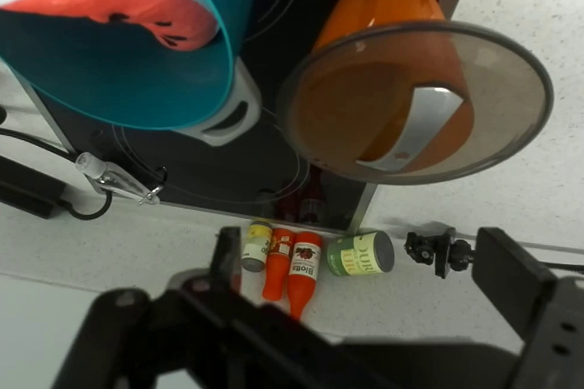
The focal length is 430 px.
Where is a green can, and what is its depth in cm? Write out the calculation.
Position in the image: (362, 254)
Edge pixels: (326, 261), (394, 249)
Apparent span = √((394 − 326)² + (261 − 249)²) = 69 px
True span ≈ 7.2 cm
Distance from the camera = focal length × true span ÷ apparent span = 430 × 7.2 ÷ 69 = 44.9 cm
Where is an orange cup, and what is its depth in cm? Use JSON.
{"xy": [385, 6], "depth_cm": 17.2}
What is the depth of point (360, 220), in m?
0.441
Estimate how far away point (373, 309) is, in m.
0.471
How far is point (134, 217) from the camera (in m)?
0.532
